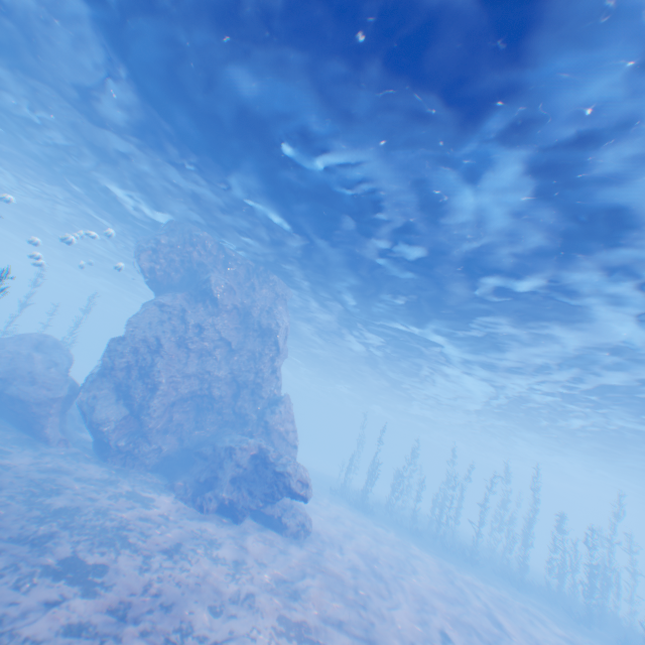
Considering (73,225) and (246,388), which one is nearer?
(246,388)

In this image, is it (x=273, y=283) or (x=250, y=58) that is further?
(x=273, y=283)

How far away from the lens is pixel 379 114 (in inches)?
341

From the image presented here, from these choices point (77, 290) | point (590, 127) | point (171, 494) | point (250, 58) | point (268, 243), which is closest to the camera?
point (590, 127)

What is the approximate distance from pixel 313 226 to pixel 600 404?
21701 mm

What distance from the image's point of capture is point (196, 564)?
30.1ft

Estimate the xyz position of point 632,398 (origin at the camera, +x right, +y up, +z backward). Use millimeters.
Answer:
(17687, -4343, -18406)

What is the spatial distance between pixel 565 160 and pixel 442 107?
3.32 m

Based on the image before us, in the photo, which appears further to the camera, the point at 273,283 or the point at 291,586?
the point at 273,283

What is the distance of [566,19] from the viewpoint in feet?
18.9

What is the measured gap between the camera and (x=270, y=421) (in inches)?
712

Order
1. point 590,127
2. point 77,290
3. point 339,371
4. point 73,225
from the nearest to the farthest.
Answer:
point 590,127 → point 73,225 → point 339,371 → point 77,290

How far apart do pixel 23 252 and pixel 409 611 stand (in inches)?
2644

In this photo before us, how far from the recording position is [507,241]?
36.4 ft

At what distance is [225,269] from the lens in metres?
19.9

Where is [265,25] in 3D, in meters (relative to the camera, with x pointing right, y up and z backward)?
(-1.36, 7.10, -7.71)

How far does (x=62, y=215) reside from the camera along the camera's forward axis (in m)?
26.5

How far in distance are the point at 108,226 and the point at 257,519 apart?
2358 cm

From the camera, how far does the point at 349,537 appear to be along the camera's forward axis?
17938mm

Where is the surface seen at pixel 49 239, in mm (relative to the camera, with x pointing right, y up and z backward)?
(-30484, 9297, -36062)

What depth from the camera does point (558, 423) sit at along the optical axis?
28.0 metres

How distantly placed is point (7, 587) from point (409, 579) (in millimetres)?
15243

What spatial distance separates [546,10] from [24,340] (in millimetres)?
24567
